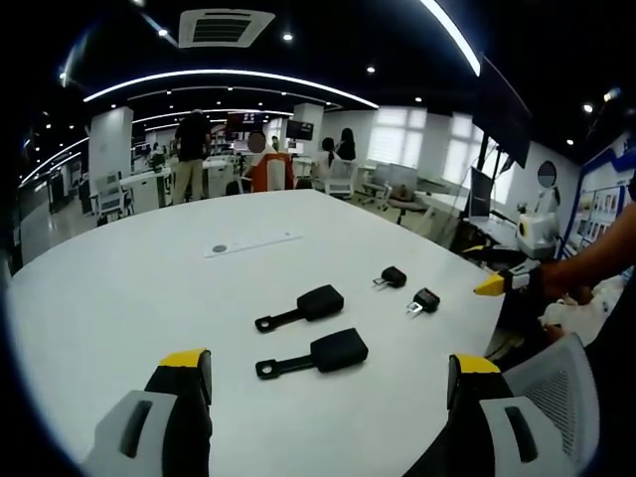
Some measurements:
Can you tell how far the spot at column 193, row 381 is from the camera, in cm? Use a full sentence. The camera sees the spot at column 193, row 381 at a depth of 6.6 cm.
I'm wondering how far the spot at column 280, row 154 is from the spot at column 353, row 103. (Unit: cm) Reply in plain English. Straight-line distance, the spot at column 353, row 103 to the spot at column 280, row 154: 467.0 cm.
Would the spot at column 280, row 154 be farther from the viewpoint than the spot at column 320, row 289? yes
How far apart are the spot at column 193, row 381 and the spot at column 320, row 289 in real space, point to point, in cm? Use a full sentence. The straight-line distance between the spot at column 193, row 381 and the spot at column 320, row 289 is 33.2 cm.
Compute the depth of the spot at column 353, row 103 in camera coordinates. (Unit: cm) Use a full sentence. The depth at the spot at column 353, row 103 is 521.0 cm.
hey which is further back, the spot at column 197, row 282 or the spot at column 476, row 171
Use a full sentence. Between the spot at column 197, row 282 and the spot at column 476, row 171, the object deeper in the scene is the spot at column 476, row 171.
